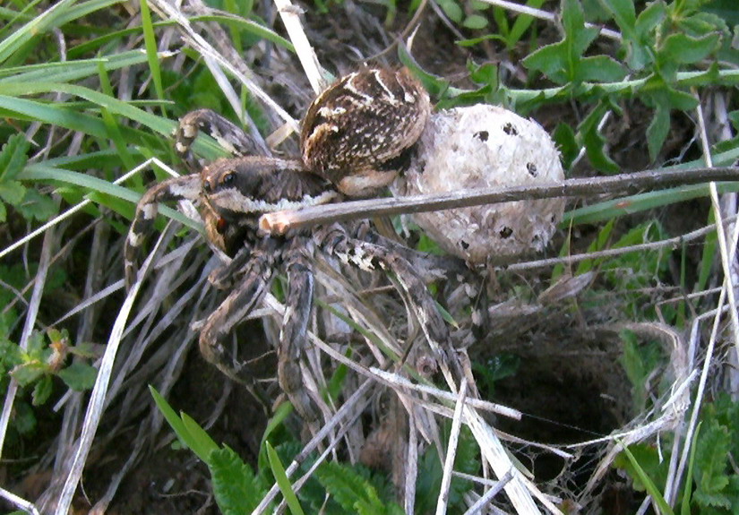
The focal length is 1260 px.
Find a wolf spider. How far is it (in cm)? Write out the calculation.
Location: (272, 184)
Edge pixels: (213, 364), (393, 71)
Size in pixels = √((393 - 213)² + (364 - 71)²) = 344 px
True size ≈ 3.6 cm
Depth = focal length × true size / size in pixels = 1260 × 3.6 / 344 = 13.2 cm
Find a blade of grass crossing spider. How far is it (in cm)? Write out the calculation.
Location: (97, 186)
Edge pixels: (27, 167), (201, 226)
Size in pixels = √((201 - 27)² + (226 - 167)²) = 184 px
True size ≈ 2.0 cm
Depth = focal length × true size / size in pixels = 1260 × 2.0 / 184 = 13.7 cm
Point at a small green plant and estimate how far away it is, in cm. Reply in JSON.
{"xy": [50, 364], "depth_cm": 13.1}
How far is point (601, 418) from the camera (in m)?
0.134
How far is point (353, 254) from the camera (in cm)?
13.1
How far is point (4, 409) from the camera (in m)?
0.131
